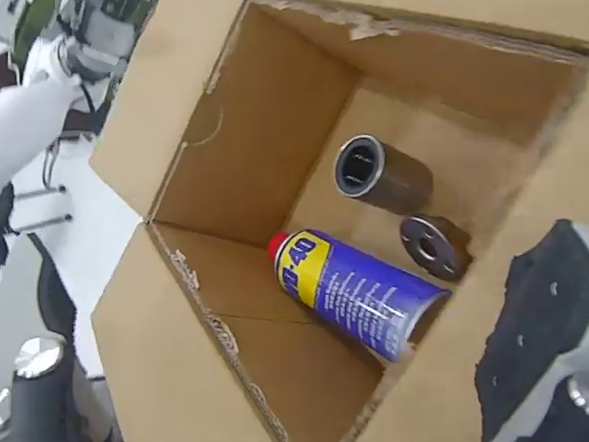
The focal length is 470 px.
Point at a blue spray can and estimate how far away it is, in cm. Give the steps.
Position in the image: (354, 295)
Edge pixels: (331, 327), (367, 254)
Apparent size = √((367 - 331)² + (327 - 254)²) = 81 px
True size ≈ 6.5 cm
Distance = focal length × true size / apparent size = 470 × 6.5 / 81 = 37.7 cm
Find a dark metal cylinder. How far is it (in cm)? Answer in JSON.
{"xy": [385, 176], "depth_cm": 35.4}
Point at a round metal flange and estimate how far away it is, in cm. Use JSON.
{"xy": [431, 243], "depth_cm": 34.8}
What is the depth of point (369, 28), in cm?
28.1
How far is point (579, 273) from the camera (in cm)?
7.9
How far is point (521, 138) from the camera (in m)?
0.34
